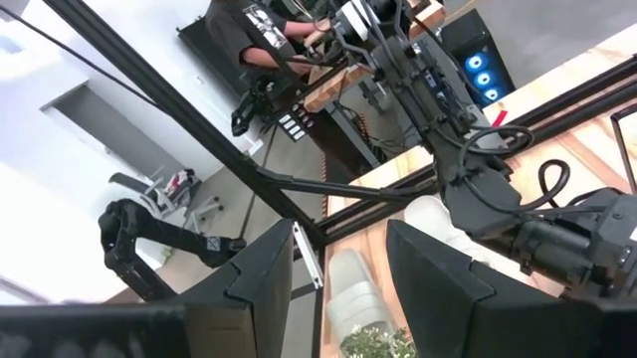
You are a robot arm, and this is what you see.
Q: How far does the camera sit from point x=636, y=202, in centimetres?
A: roughly 24.6 cm
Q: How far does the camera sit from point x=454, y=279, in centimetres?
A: roughly 6.7 cm
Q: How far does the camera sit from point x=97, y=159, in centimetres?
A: roughly 371.7 cm
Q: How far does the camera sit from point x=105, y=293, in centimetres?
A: roughly 349.7 cm
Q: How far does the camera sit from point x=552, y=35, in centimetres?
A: roughly 206.5 cm
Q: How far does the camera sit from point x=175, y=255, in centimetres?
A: roughly 382.5 cm
